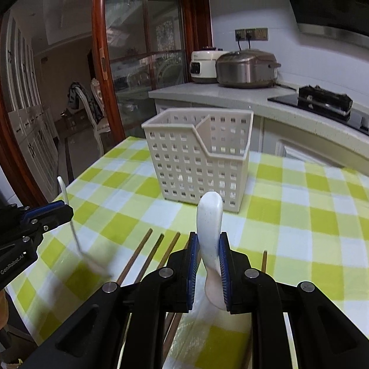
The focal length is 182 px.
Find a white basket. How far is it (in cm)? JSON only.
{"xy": [193, 164], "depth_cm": 25.5}
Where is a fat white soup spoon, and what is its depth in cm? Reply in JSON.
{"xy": [210, 223], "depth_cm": 11.2}
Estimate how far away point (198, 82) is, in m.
1.04
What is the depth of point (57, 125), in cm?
341.0
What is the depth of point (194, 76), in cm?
95.7
